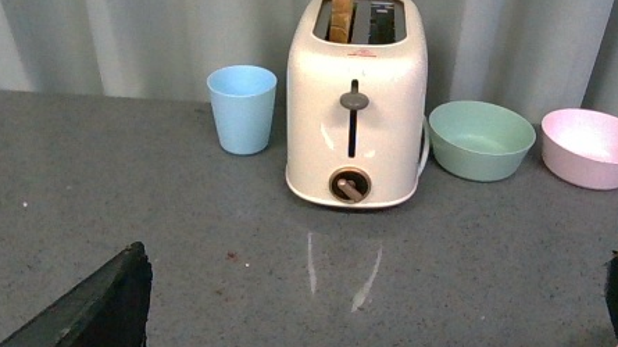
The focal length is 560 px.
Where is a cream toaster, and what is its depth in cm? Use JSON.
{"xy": [357, 90], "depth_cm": 47.2}
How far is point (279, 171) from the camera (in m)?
0.63
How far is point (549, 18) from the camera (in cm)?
66.8
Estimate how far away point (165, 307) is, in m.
0.45
